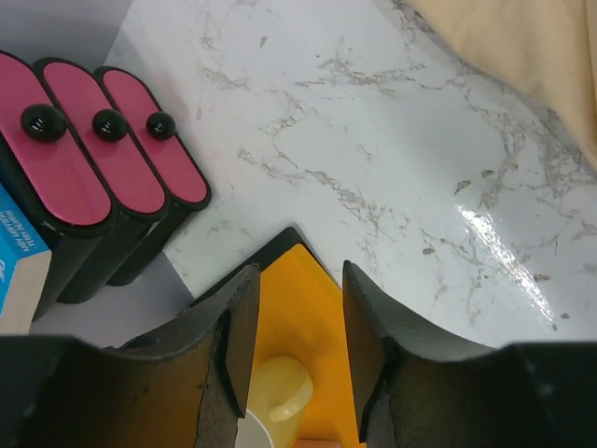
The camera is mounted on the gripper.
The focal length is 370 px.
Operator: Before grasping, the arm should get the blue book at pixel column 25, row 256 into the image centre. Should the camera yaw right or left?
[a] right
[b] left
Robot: b
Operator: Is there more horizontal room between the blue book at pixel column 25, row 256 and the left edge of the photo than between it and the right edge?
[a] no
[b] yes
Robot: a
